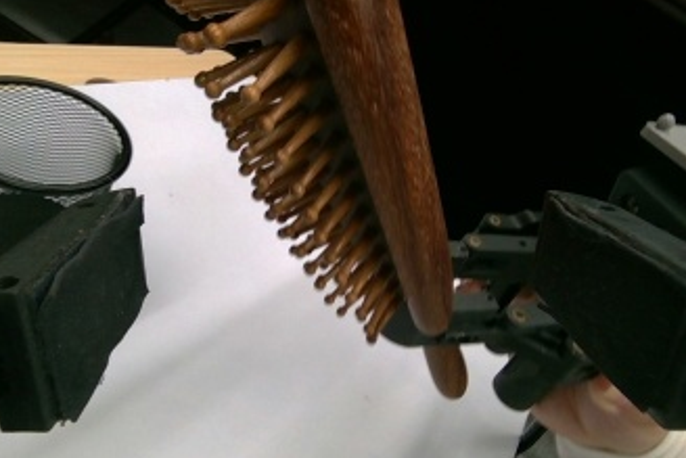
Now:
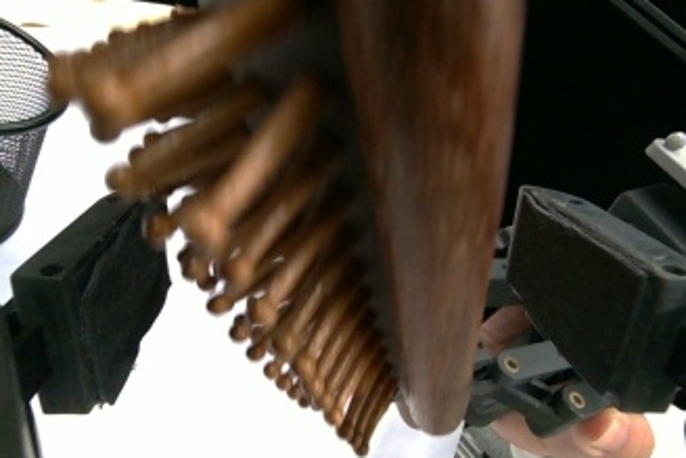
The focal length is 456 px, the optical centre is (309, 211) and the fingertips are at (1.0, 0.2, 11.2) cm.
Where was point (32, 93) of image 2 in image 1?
[100, 157]
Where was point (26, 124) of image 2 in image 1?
[94, 186]
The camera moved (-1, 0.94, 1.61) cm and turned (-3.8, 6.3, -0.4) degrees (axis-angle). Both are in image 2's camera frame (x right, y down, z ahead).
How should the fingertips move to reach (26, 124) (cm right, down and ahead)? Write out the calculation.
Match in image 1: (94, 186)
Lens distortion: small
Corrected for the turn = (94, 186) rotated by (3.8, -6.3, 0.4) degrees = (28, 151)
Shift in y = 151 − 124 = 27 px
Pixels from centre = 151 − 211 = -60 px
Depth = (focal length × move down − pixels from centre × move ahead) ÷ shift = (456 × 0.94 − (-60) × 1.61) ÷ 27 = (428.64 − (-96.6)) ÷ 27 = 525.24 ÷ 27 = 19.5 cm
Right of the camera ≈ -12.3 cm
Down from the camera ≈ -3.8 cm
Offset = (right, down, depth) − fingertips = (-12.3, -3.8, 19.5) − (1.0, 0.2, 11.2) = (-13.3, -4.0, 8.3) cm
Would closing now pinch that exact spot? no
